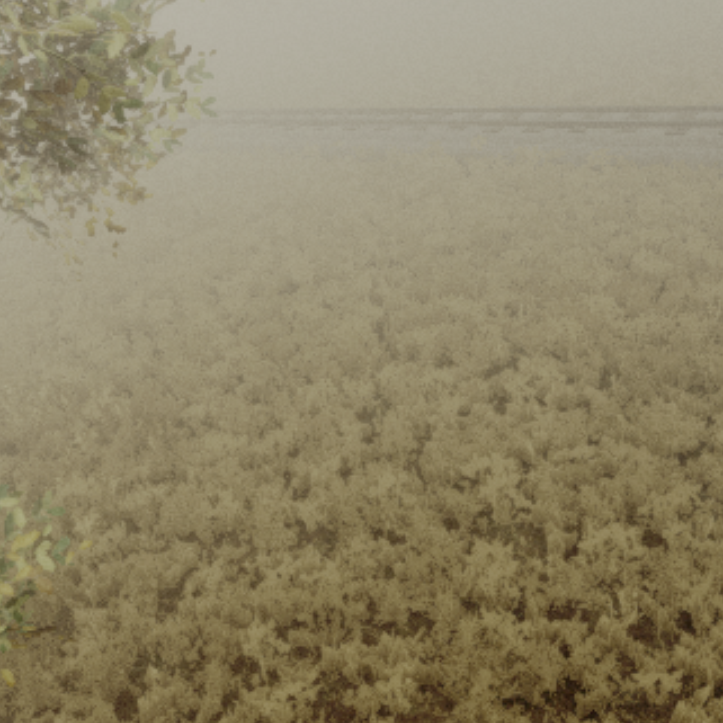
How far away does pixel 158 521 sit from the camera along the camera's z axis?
9245 mm

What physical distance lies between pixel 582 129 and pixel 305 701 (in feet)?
59.4

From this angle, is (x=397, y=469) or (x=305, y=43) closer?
(x=397, y=469)

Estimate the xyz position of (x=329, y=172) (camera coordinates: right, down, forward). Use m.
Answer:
(-1.07, -5.87, 21.74)

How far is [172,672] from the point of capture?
774 cm

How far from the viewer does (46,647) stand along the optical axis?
7.65 m

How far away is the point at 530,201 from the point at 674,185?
3.09 metres

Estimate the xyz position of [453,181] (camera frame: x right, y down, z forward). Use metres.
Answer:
(2.39, -4.97, 19.65)

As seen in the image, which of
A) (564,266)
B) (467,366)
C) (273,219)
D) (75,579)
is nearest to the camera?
(75,579)

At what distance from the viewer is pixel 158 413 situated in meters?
11.3

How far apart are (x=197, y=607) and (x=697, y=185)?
14910mm

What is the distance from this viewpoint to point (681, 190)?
16.5 m

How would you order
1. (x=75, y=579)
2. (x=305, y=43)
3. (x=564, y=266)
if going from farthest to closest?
(x=305, y=43)
(x=564, y=266)
(x=75, y=579)

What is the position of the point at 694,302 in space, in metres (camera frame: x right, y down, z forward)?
(5.37, -1.03, 12.53)

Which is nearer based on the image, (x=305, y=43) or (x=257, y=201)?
(x=257, y=201)

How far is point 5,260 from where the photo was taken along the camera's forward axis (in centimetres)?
1769

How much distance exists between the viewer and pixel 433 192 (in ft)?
61.1

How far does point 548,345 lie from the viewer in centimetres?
1204

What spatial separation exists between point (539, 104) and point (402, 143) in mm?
5591

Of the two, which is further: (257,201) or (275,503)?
(257,201)

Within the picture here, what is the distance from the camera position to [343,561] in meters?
8.71

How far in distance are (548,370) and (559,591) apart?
13.2ft
